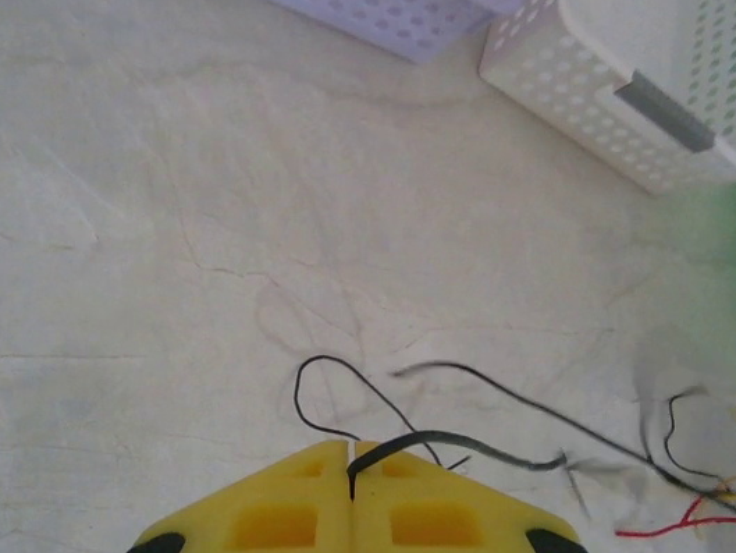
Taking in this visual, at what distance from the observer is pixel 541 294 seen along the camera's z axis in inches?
14.72

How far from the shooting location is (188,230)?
267mm

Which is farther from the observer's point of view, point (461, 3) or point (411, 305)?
point (411, 305)

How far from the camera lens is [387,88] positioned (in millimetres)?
339

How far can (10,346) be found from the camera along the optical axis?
0.23m

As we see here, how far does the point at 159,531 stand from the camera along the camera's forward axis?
6.3cm

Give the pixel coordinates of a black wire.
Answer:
(386, 447)

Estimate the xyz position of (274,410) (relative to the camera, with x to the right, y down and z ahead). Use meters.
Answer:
(-0.047, 0.067, 0.275)

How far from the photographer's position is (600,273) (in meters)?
0.41

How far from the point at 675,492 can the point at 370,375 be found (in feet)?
0.88

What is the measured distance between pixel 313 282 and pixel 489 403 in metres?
0.14

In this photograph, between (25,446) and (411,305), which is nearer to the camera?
(25,446)

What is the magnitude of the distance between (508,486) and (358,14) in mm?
293

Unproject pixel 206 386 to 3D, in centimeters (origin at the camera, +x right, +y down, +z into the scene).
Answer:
(-7.8, 5.3, 26.1)

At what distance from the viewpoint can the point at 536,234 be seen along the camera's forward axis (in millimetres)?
380

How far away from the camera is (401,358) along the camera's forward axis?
1.031ft

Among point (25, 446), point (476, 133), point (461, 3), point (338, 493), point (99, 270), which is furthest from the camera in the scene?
point (476, 133)

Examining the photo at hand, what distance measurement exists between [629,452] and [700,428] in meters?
0.09
